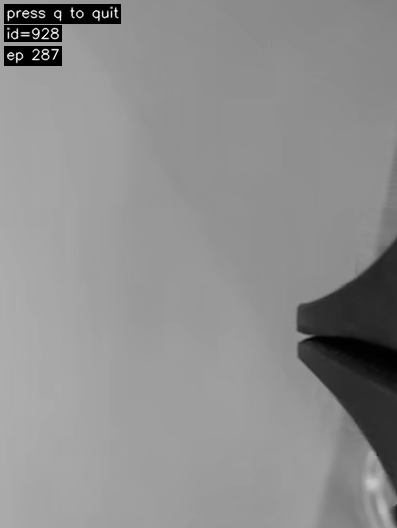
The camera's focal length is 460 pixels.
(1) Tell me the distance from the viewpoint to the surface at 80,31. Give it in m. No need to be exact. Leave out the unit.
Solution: 0.40
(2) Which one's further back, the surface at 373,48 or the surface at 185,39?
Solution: surface at 373,48
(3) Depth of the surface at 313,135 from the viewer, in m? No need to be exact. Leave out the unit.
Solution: 0.51
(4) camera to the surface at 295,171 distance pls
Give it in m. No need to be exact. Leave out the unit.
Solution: 0.51
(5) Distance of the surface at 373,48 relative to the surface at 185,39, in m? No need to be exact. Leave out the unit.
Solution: 0.22
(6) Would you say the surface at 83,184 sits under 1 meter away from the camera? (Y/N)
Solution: Y
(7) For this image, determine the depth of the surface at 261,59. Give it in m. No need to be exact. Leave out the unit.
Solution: 0.47
